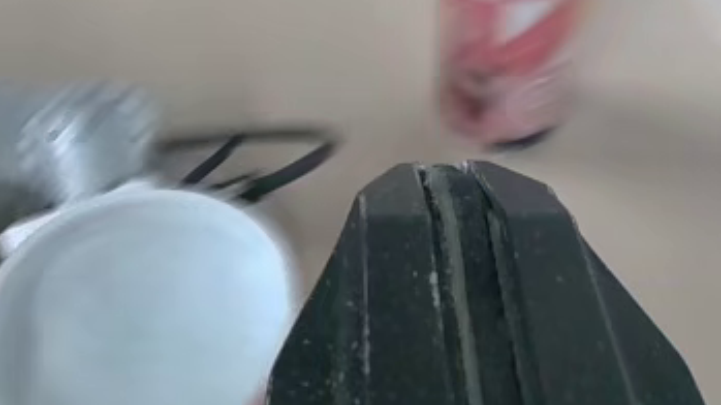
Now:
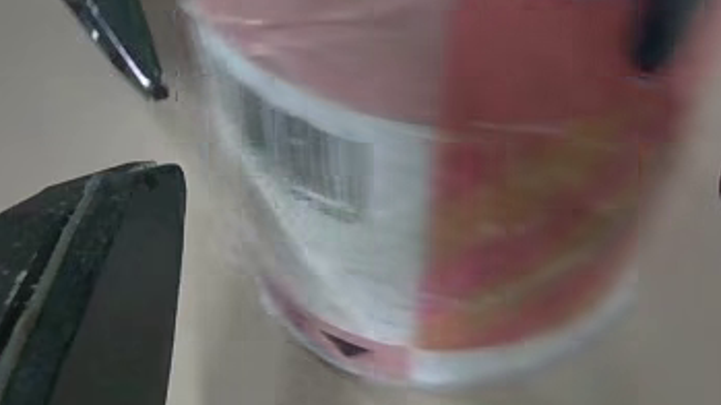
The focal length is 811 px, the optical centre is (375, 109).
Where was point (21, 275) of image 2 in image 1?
on the gripper
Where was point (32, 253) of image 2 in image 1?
on the gripper
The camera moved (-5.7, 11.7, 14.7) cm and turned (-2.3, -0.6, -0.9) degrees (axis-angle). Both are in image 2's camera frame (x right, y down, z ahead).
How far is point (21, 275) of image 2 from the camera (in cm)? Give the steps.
In image 1: it moves with the camera, so can't triangulate
Depth by eye: about 6.7 cm
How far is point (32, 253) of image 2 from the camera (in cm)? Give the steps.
In image 1: it moves with the camera, so can't triangulate
Depth by eye: about 6.9 cm
